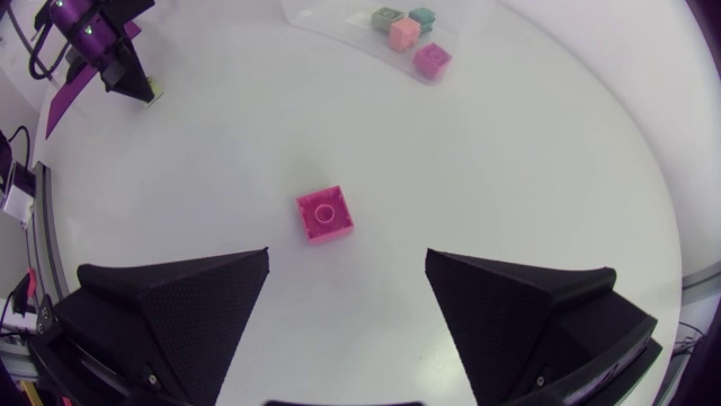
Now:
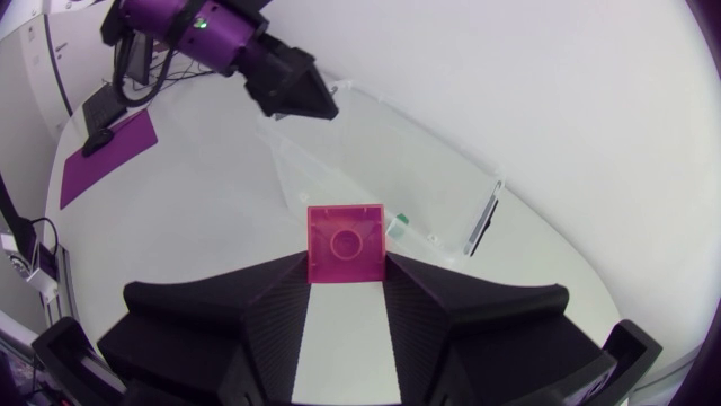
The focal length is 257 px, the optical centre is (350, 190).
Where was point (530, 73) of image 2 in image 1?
out of view
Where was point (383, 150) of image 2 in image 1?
out of view
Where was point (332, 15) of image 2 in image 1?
out of view
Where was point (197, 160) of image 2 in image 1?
[182, 23]
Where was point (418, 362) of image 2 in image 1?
on the gripper
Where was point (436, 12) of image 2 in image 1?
out of view
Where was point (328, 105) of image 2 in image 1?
out of view
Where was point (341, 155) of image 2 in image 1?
out of view
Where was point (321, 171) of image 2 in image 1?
out of view
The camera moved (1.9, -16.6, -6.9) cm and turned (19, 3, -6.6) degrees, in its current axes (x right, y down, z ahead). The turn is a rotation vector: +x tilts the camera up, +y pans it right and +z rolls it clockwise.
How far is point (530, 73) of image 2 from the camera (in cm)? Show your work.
In image 1: out of view, so can't triangulate
Depth ≈ 38.2 cm
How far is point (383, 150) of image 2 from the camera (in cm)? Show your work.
In image 1: out of view, so can't triangulate
Depth ≈ 41.0 cm
